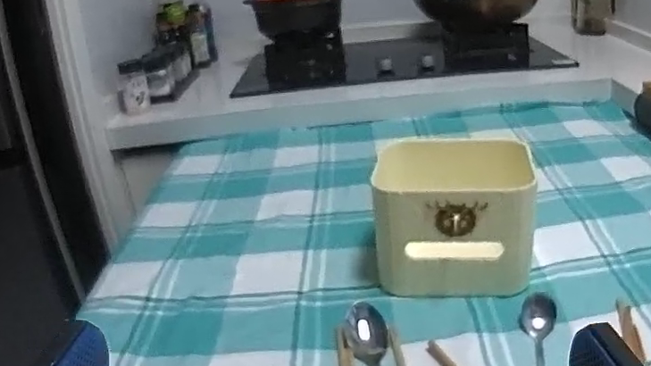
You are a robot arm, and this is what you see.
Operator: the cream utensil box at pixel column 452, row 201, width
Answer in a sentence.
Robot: The true width of the cream utensil box at pixel column 452, row 201 is 15.3 cm.
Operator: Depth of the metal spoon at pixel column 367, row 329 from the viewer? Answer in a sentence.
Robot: The metal spoon at pixel column 367, row 329 is at a depth of 49.3 cm.
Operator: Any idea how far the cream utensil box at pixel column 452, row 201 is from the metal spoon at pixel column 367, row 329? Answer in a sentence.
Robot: The straight-line distance between the cream utensil box at pixel column 452, row 201 and the metal spoon at pixel column 367, row 329 is 14.3 cm.
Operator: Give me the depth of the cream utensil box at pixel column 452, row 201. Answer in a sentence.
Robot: Measured from the camera, the cream utensil box at pixel column 452, row 201 is 50.8 cm away.
